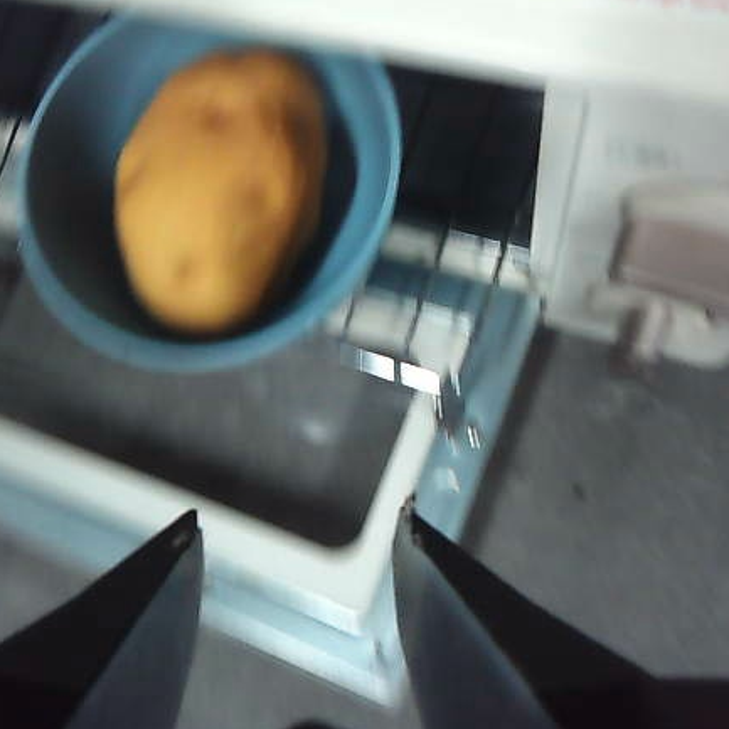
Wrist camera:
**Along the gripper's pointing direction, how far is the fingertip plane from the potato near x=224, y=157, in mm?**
About 111 mm

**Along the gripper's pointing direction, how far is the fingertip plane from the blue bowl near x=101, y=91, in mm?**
About 152 mm

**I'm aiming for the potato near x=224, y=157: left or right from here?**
Left

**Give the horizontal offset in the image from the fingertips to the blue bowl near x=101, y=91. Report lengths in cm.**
6.4 cm to the left

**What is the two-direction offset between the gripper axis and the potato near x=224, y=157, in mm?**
21 mm to the left, 54 mm up

